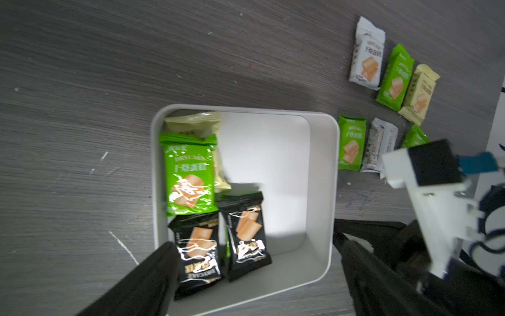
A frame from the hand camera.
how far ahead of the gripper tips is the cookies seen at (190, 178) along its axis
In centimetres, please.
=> roughly 7.8 centimetres
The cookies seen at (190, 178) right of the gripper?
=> no
